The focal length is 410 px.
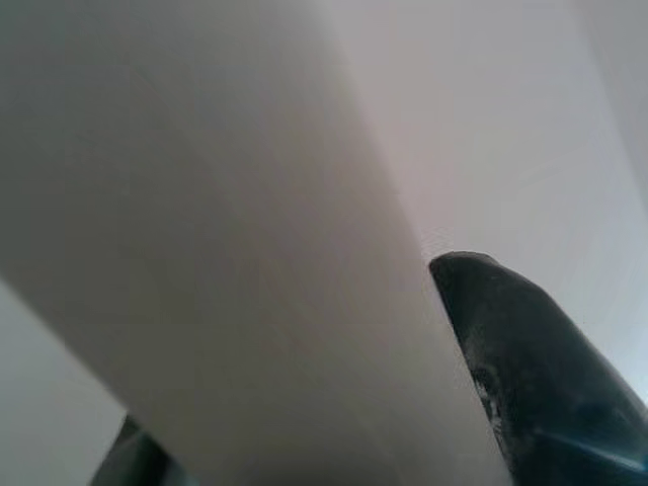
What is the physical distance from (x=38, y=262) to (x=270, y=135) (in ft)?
0.16

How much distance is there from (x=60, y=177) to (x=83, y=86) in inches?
0.57

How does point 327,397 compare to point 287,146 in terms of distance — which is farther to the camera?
point 287,146

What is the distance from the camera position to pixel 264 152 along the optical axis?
8.4 centimetres

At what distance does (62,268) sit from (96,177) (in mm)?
16

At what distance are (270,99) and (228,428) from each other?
0.242 feet

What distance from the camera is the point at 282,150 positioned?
0.09 m

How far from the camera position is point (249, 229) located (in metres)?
0.07

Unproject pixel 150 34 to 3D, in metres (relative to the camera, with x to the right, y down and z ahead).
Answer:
(-0.033, -0.038, 0.078)

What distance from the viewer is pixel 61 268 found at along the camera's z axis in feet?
0.21

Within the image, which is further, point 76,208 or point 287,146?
point 287,146

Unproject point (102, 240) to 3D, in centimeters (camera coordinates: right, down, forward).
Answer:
(-3.5, 0.1, 6.4)

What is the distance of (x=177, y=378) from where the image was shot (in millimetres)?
65

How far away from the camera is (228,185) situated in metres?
0.07

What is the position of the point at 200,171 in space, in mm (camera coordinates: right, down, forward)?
(-21, -11, 69)

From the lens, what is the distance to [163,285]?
6.5 centimetres

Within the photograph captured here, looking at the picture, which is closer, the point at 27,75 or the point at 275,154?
the point at 27,75

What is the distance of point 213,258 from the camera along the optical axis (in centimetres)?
6.6

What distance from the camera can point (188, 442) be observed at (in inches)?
2.56

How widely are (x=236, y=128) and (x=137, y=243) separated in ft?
0.10
